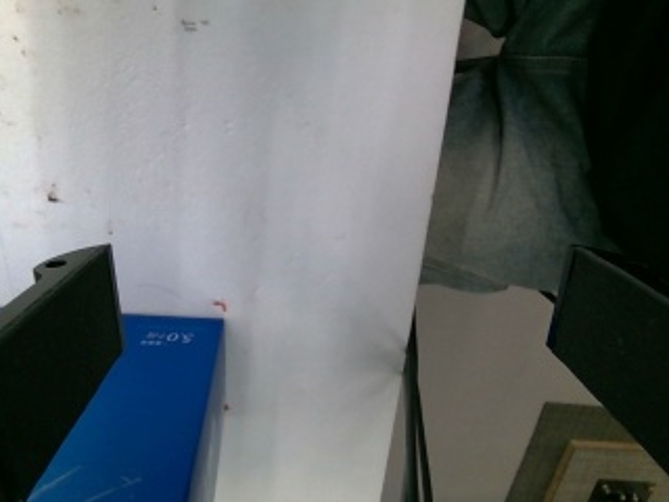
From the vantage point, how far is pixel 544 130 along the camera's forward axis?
39.3 centimetres

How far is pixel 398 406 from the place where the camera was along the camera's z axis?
39.6 centimetres

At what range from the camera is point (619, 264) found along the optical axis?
0.088 meters

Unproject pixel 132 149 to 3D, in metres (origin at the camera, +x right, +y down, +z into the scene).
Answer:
(-0.130, -0.065, 0.282)

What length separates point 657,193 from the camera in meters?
0.343

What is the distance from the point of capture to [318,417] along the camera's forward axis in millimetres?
382

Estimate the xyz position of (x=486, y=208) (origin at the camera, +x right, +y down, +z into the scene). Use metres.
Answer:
(0.127, -0.036, 0.398)

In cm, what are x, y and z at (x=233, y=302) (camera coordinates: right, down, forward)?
(-7.6, 3.8, 33.2)

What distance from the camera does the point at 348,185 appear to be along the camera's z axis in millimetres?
309

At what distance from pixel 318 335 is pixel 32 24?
0.907ft

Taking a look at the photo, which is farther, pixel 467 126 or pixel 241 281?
pixel 467 126

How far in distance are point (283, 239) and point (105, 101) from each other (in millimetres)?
144

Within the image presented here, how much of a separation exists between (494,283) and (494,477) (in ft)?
3.667

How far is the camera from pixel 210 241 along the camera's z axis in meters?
0.312

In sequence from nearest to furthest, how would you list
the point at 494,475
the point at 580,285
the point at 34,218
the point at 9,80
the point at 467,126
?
1. the point at 580,285
2. the point at 9,80
3. the point at 34,218
4. the point at 467,126
5. the point at 494,475

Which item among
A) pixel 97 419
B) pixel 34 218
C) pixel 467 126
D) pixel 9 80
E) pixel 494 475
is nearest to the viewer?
pixel 97 419

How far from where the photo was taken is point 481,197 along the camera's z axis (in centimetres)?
39.7

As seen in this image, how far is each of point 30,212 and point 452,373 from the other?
3.468 ft

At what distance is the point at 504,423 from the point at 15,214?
49.85 inches

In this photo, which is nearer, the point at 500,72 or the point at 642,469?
the point at 500,72

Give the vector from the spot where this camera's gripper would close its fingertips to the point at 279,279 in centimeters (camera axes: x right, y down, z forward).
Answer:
(-4.0, 1.3, 21.5)

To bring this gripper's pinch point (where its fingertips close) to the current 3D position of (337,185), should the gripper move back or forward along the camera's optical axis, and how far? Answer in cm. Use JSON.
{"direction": "forward", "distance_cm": 19.4}

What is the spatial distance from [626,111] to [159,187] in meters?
0.336

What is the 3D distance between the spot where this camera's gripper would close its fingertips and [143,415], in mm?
179

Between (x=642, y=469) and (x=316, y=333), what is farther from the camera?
(x=642, y=469)

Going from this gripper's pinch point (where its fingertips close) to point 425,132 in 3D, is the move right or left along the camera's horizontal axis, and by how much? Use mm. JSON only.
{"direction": "right", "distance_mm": 59}

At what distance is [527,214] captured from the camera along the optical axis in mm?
396
